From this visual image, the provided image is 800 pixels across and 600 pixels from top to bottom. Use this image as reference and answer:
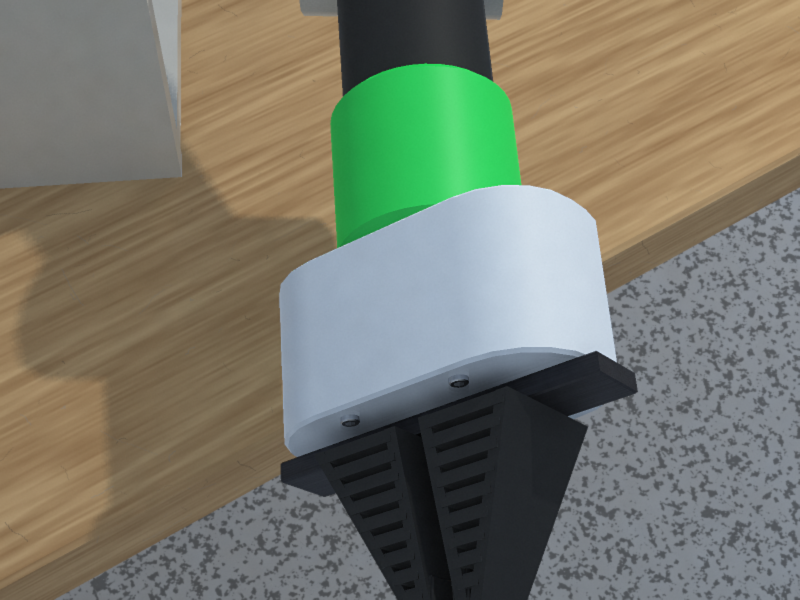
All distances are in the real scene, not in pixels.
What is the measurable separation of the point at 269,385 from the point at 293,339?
0.437 ft

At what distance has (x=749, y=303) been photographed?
1.492 meters

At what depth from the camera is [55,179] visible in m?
0.560

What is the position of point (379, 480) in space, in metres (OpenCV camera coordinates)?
(-0.005, 0.045, 0.358)

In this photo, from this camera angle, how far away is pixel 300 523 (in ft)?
4.436

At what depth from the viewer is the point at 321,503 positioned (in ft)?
4.474

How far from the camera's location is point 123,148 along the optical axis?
21.59 inches

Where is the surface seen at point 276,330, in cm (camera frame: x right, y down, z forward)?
(-4.5, 1.1, 52.5)

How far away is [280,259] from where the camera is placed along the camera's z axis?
54.3 centimetres

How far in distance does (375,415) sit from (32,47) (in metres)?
0.215

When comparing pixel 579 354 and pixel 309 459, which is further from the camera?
pixel 309 459

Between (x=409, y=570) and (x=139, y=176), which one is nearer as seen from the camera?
(x=409, y=570)

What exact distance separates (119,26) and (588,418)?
3.229 feet

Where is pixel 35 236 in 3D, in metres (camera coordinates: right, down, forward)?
(-0.139, -0.024, 0.549)

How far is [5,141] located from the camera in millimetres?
540

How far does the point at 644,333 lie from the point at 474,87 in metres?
1.107

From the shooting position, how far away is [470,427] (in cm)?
34.5

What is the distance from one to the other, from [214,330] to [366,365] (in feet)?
0.573

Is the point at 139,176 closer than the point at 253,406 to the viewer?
No

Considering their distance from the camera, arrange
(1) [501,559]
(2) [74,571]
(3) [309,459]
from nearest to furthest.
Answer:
(1) [501,559] → (3) [309,459] → (2) [74,571]

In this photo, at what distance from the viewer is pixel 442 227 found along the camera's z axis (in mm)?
360

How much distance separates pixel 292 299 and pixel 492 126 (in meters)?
0.071

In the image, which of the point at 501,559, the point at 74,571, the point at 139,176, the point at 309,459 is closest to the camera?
the point at 501,559
